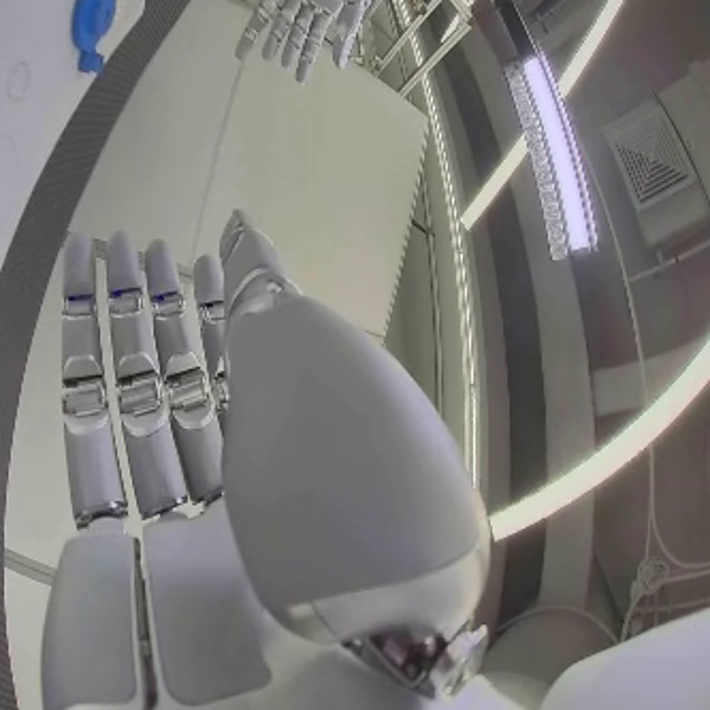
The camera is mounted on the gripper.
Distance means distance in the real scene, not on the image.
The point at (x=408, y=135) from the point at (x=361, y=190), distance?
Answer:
35.4 centimeters
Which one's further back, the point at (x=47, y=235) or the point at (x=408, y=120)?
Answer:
The point at (x=408, y=120)
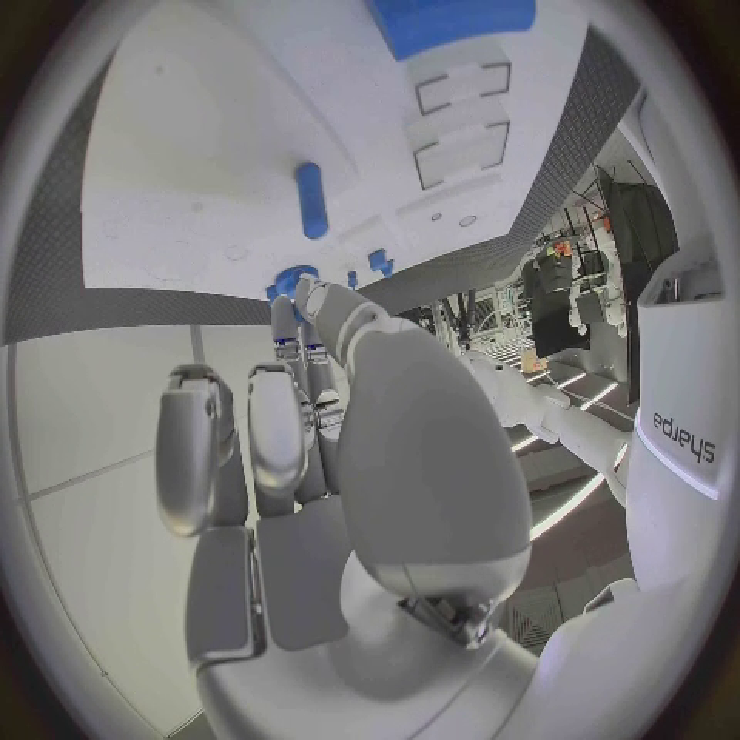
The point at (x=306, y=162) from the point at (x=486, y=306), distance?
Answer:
278.1 centimeters
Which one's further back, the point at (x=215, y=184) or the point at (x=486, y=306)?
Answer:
The point at (x=486, y=306)
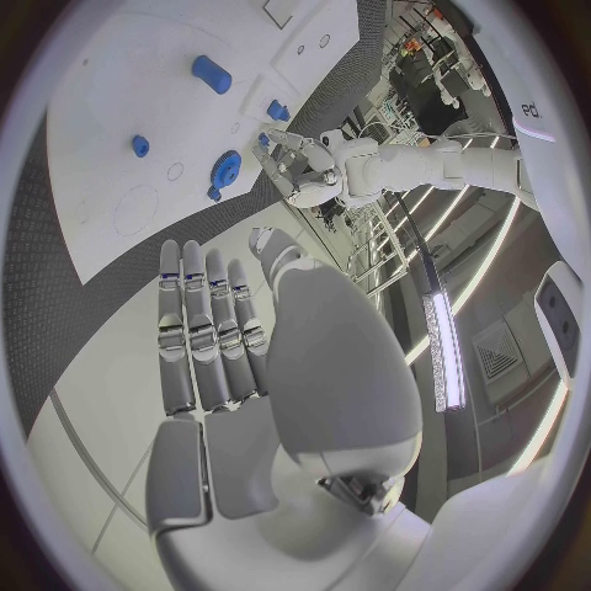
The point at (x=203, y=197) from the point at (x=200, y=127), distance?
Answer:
13.5 centimeters
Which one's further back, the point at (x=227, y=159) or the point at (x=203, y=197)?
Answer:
The point at (x=203, y=197)
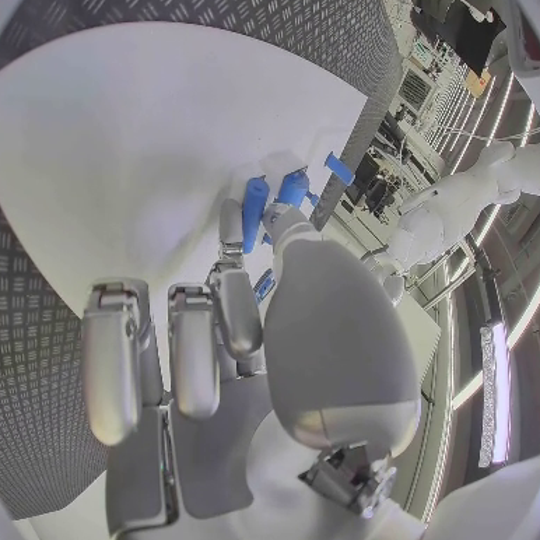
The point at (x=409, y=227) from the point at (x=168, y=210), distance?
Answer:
38.2 centimeters
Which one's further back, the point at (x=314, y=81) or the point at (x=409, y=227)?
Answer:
The point at (x=409, y=227)
